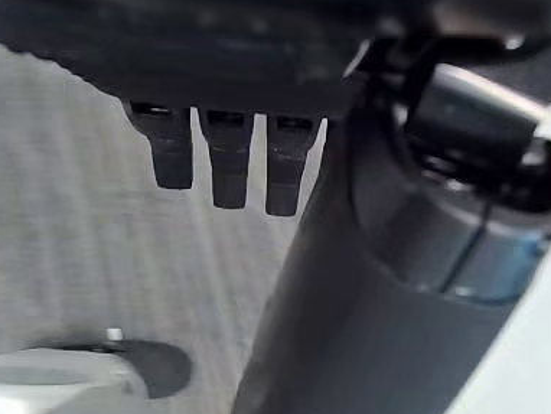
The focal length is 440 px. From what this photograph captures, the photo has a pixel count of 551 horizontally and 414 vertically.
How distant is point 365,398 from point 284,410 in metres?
0.015

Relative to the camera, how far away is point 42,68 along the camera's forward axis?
66.9 centimetres

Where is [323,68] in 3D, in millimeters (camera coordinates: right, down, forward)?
(7, -20, 62)

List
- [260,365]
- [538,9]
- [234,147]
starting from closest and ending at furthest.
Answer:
[538,9] < [260,365] < [234,147]

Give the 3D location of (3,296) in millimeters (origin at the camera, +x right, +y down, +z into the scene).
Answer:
(-329, 109, 550)

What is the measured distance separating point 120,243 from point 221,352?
20.2 centimetres

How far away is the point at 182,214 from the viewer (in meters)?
0.648

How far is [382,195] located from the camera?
5.2 centimetres

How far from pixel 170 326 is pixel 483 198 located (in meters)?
0.584

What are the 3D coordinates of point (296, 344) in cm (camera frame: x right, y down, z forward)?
(0.3, 2.2, 6.8)

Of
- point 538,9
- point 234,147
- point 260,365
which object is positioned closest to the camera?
point 538,9

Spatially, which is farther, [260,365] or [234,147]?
[234,147]

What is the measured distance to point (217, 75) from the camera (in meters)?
0.069

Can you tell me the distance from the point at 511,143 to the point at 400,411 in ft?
0.139

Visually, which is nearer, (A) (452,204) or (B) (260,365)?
(A) (452,204)

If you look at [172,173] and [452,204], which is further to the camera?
[172,173]

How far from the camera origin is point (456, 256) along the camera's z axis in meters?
0.051

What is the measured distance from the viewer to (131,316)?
58.0cm

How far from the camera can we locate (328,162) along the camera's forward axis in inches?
2.37

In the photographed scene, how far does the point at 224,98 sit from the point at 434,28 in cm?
4.1

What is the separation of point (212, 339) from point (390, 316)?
0.572m

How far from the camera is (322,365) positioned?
66mm

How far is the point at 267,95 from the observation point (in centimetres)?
7.8
